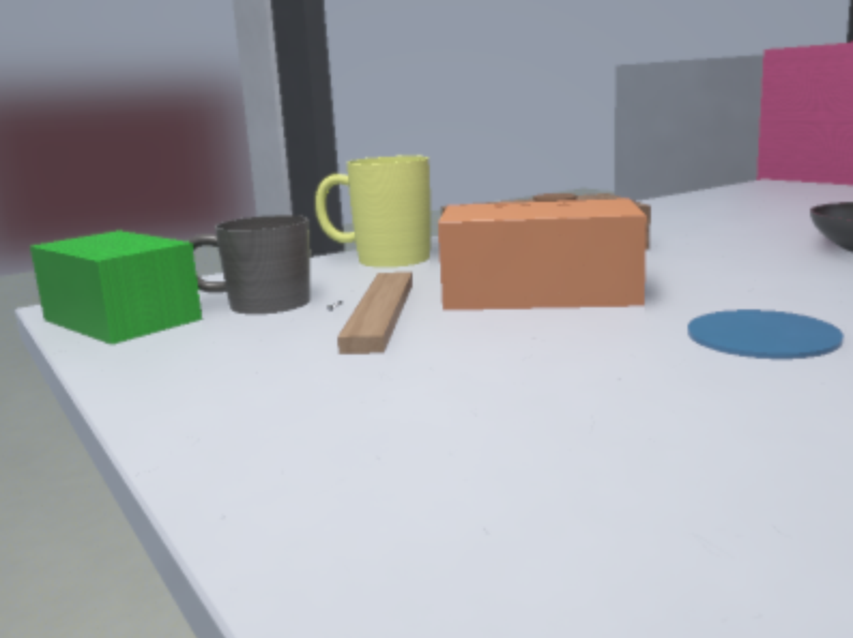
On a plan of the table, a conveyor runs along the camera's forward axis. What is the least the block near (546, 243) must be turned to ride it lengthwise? 82°
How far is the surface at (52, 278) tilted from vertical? 0°
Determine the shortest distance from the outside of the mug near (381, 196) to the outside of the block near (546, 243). 9.0cm
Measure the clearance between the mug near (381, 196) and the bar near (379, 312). 7.5cm
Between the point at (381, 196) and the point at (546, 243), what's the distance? 22.2cm
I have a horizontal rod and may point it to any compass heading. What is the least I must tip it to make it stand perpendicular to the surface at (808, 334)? 90°
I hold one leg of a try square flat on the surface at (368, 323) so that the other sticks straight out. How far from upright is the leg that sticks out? 0°
